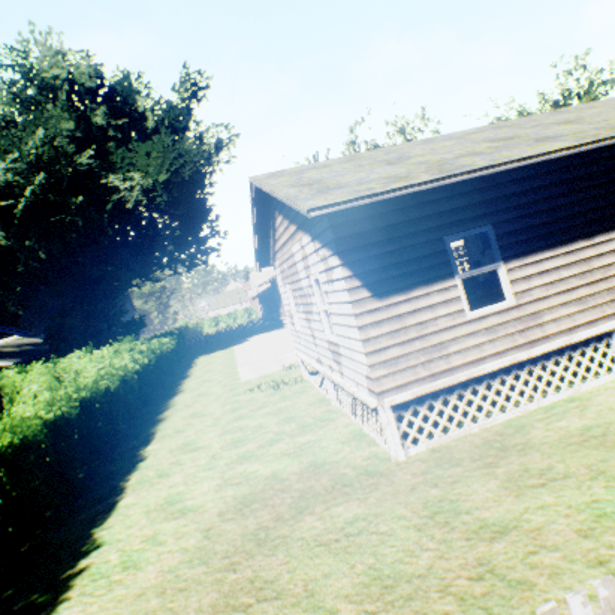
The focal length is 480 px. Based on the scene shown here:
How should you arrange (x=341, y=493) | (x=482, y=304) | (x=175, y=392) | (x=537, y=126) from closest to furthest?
(x=341, y=493) < (x=537, y=126) < (x=482, y=304) < (x=175, y=392)

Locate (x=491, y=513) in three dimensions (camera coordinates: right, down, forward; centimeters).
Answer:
(232, 254, 639)

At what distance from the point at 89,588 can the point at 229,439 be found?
5825mm

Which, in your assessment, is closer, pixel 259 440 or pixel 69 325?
pixel 259 440

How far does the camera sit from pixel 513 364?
9.22 meters

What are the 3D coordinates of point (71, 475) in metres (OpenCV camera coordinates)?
(-5.53, 3.83, 12.02)

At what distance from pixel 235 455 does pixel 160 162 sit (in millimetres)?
26754

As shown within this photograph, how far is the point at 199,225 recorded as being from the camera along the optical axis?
40998mm

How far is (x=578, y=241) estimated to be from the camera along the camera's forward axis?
30.8 feet

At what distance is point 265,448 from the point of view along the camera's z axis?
11.7 meters

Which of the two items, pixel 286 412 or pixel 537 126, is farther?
pixel 286 412

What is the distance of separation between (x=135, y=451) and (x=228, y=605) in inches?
382

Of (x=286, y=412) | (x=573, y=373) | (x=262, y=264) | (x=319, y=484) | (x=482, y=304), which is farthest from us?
(x=262, y=264)

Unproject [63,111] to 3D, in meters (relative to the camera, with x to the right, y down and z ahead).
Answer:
(-19.16, -15.49, 36.26)

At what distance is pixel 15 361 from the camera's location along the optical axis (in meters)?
35.5

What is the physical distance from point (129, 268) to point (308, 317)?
30945mm

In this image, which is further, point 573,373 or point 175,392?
point 175,392

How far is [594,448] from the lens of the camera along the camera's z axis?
7.20 metres

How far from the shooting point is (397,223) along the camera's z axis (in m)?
8.76

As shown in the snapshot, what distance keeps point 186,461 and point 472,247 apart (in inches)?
543

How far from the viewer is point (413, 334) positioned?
8820 mm

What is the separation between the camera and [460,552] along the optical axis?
19.1 feet

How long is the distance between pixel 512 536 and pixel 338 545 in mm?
2182
